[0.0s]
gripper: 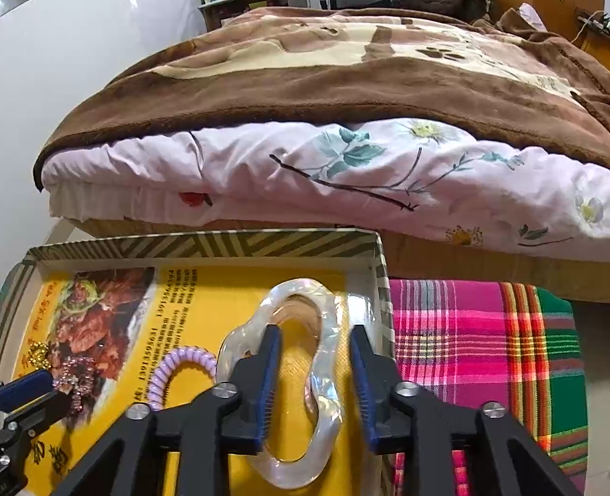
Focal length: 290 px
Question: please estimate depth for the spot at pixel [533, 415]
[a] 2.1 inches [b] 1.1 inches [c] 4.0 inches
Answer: [c]

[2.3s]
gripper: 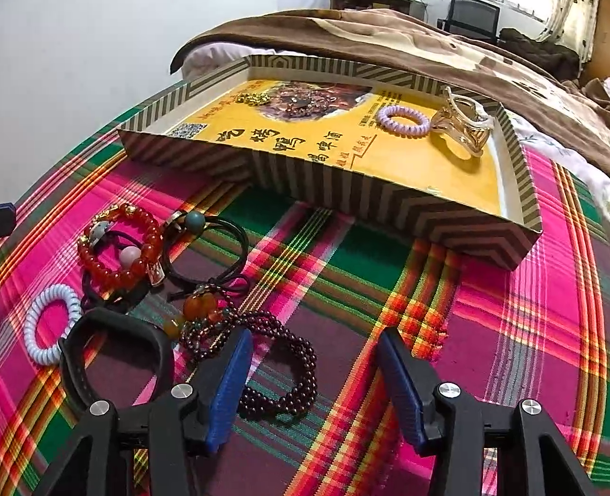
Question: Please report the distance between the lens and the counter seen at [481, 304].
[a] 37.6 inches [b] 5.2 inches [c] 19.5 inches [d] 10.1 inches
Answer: [b]

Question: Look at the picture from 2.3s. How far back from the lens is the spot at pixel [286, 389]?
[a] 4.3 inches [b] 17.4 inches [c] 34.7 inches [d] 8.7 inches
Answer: [a]

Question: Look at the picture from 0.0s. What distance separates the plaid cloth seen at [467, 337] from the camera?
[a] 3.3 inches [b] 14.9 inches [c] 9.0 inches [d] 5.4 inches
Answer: [d]

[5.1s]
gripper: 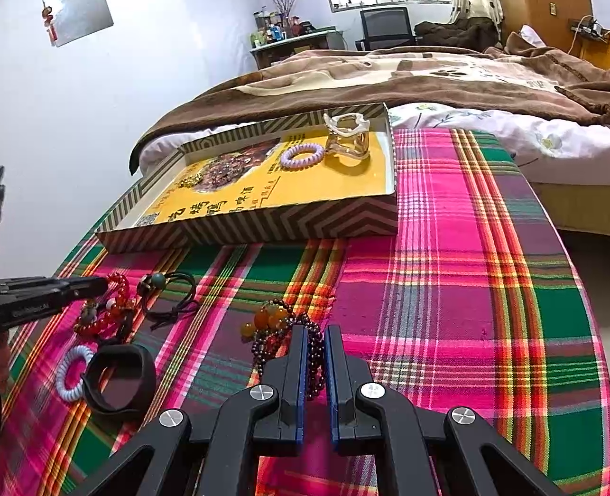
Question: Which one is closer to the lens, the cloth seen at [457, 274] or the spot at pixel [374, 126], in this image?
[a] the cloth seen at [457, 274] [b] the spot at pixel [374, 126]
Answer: [a]

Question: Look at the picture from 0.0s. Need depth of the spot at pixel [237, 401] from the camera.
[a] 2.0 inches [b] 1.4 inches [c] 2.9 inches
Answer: [c]

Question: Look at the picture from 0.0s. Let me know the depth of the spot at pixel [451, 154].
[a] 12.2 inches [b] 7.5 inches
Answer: [a]

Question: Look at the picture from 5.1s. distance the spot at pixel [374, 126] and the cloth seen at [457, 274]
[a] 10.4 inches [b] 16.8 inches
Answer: [a]

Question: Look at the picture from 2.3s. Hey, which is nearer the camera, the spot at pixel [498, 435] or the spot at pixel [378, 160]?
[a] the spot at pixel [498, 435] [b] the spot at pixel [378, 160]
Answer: [a]

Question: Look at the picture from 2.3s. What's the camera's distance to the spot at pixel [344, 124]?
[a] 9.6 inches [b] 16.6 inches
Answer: [a]

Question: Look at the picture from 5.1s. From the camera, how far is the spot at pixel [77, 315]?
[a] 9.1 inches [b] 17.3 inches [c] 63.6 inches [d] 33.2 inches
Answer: [a]

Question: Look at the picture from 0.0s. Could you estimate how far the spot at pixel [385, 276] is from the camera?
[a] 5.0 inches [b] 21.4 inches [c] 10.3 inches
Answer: [a]

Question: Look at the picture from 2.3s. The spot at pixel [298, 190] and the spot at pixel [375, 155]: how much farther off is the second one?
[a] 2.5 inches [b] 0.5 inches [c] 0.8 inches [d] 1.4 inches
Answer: [d]

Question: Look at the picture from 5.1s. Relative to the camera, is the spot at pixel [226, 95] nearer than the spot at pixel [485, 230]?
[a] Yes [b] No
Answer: [b]

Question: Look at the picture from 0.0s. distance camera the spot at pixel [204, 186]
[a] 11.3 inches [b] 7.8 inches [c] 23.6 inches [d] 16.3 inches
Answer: [d]

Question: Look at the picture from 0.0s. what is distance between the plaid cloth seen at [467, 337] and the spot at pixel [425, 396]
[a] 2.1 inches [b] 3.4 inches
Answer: [b]

